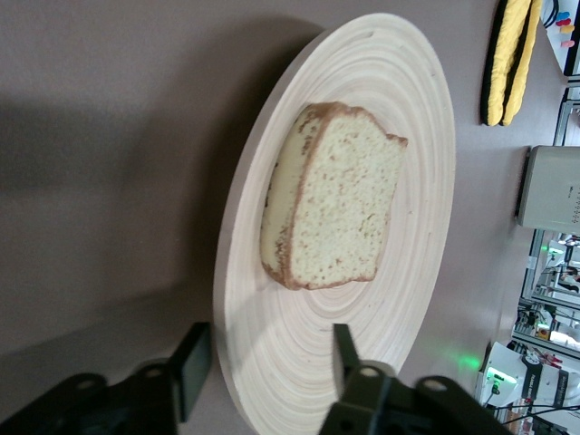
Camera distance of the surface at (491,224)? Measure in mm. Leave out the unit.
795
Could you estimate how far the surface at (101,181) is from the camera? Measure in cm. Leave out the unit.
14.5
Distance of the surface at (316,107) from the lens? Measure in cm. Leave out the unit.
17.9
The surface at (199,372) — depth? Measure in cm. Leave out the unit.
14.6
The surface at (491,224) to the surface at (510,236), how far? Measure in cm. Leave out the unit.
34.4
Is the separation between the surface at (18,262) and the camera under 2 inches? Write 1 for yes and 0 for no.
0
